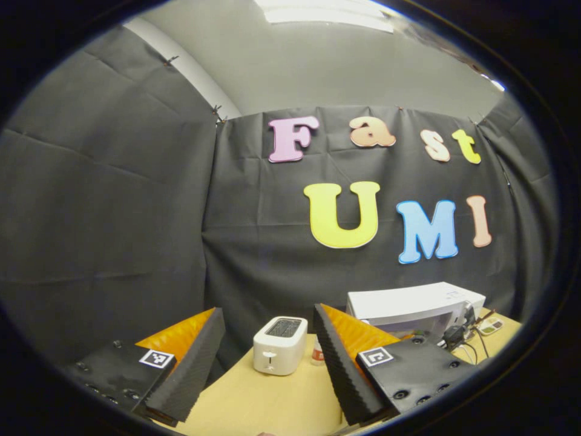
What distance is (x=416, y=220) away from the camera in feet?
2.60

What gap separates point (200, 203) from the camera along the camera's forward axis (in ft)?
2.91

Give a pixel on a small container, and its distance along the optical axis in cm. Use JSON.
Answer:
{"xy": [318, 356], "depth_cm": 48.4}

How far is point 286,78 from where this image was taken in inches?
71.05

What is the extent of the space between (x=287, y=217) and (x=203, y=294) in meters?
0.59

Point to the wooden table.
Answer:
(268,399)

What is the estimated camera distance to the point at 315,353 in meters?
0.50

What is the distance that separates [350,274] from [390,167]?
0.63 metres

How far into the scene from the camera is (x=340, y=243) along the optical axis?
81.3cm

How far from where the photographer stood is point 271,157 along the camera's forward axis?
1.01 m

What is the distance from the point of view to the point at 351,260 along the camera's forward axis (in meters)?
0.80

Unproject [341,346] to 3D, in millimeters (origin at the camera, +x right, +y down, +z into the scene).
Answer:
(31, 79, 82)

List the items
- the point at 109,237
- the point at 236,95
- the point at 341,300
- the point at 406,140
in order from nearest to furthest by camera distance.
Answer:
the point at 109,237 < the point at 341,300 < the point at 406,140 < the point at 236,95

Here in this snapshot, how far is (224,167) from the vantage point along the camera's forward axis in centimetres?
100.9

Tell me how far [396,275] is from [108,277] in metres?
1.14

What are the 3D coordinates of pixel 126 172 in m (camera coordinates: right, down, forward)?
(-0.582, -0.195, 0.490)

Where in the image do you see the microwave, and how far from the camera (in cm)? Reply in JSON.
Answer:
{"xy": [413, 306], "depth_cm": 43.9}

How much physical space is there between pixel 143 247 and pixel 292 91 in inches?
100.99

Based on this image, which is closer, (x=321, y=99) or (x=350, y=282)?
(x=350, y=282)

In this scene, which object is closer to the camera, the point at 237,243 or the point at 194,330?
the point at 194,330

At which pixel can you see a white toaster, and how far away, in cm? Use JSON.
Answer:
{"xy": [278, 345], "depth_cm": 42.2}
